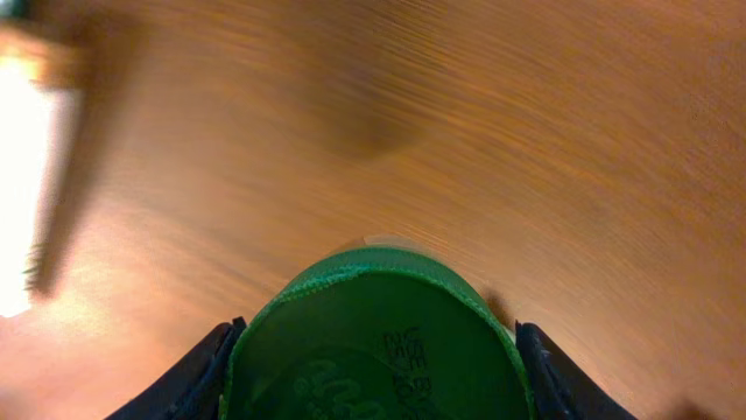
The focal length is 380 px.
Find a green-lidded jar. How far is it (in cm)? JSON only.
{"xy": [377, 343], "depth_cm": 7.3}
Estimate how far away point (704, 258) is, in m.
0.22
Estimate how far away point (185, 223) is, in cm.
27.6
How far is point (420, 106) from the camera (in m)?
0.23
